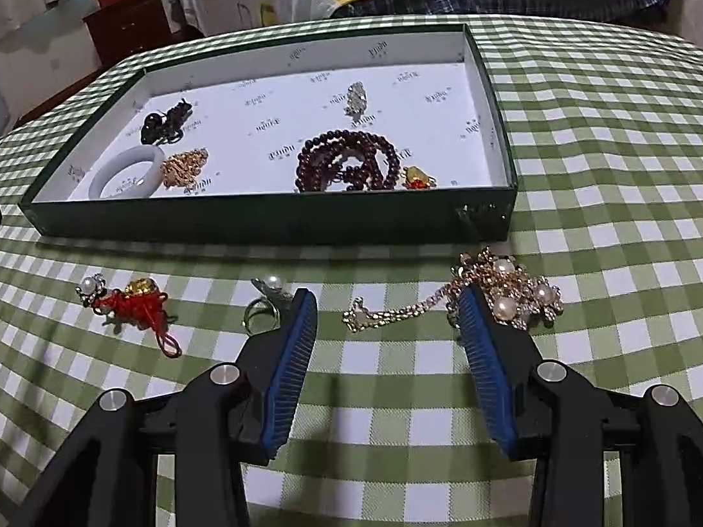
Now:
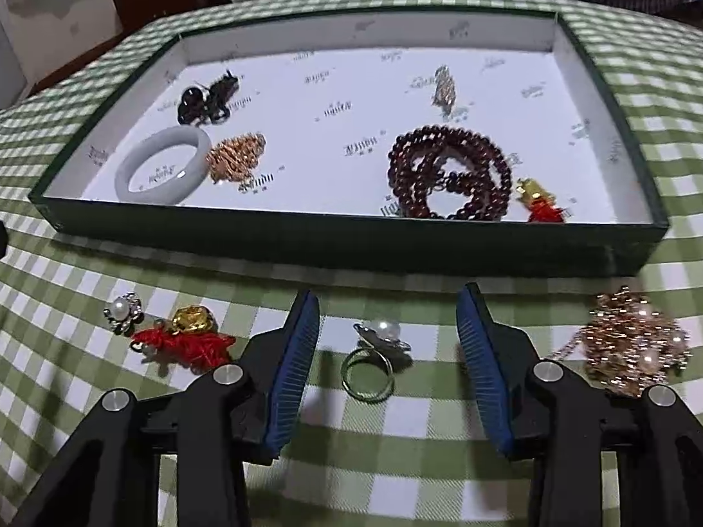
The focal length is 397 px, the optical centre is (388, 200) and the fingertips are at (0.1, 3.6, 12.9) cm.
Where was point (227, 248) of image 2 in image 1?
[172, 236]
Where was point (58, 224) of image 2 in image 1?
[43, 228]
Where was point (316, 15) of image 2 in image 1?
[255, 47]
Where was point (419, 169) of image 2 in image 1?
[319, 165]
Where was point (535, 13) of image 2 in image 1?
[445, 28]
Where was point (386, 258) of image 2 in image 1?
[286, 234]
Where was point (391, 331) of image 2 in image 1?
[278, 283]
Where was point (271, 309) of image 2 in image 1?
[200, 277]
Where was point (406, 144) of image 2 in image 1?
[314, 147]
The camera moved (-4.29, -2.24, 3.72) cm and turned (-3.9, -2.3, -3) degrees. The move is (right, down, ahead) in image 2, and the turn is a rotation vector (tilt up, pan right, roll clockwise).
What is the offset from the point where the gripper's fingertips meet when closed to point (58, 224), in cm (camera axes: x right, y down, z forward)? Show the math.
Match in image 1: (43, 228)
Lens distortion: too large to triangulate
Depth: about 18.0 cm
Right of the camera: about -20.3 cm
Down from the camera: about 1.4 cm
From the fingertips = (right, down, depth) - fingertips = (-20.3, 1.4, 18.0) - (0.1, 3.6, 12.9) = (-20.4, -2.2, 5.1) cm
Between the fingers? no
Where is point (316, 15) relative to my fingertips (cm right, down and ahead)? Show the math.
Match in image 1: (255, 47)
Lens distortion: too large to triangulate
Depth: about 28.8 cm
Right of the camera: about -5.8 cm
Down from the camera: about -14.7 cm
From the fingertips = (right, down, depth) - fingertips = (-5.8, -14.7, 28.8) - (0.1, 3.6, 12.9) = (-5.9, -18.3, 15.9) cm
Between the fingers? no
